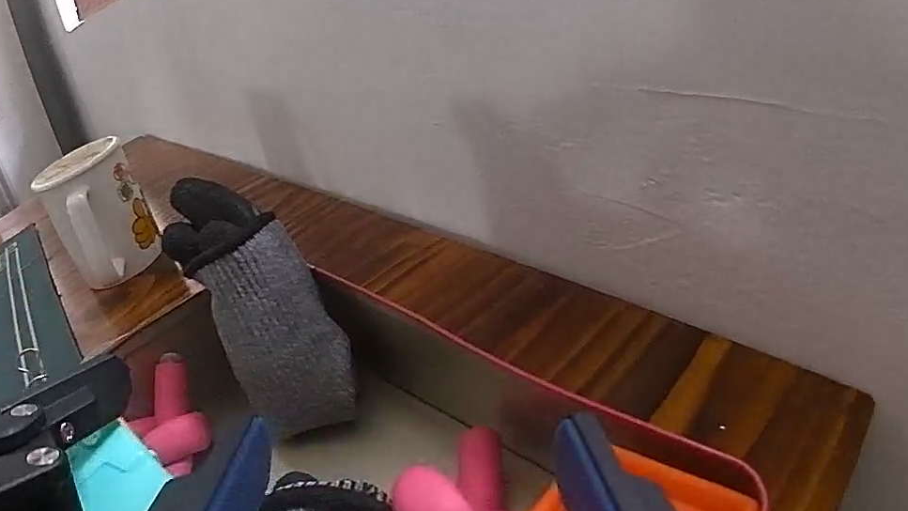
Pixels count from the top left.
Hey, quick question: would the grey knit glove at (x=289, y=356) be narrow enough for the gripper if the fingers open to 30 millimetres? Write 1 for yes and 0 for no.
0
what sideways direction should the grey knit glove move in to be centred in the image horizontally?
right
